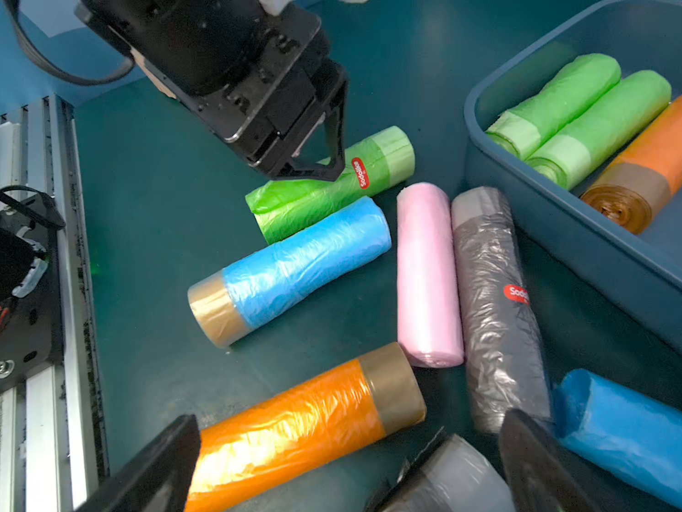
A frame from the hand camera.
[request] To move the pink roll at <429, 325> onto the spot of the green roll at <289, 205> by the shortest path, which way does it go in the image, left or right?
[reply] Left
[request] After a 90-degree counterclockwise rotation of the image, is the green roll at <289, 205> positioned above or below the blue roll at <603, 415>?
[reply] Below
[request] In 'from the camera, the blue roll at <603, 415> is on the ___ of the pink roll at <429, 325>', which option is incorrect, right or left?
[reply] Left
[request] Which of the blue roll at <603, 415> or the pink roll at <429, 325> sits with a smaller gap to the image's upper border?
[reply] The pink roll
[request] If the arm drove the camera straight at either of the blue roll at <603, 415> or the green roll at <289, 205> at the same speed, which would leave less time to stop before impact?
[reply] The blue roll
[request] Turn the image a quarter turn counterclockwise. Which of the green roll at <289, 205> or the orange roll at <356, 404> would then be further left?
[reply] The green roll
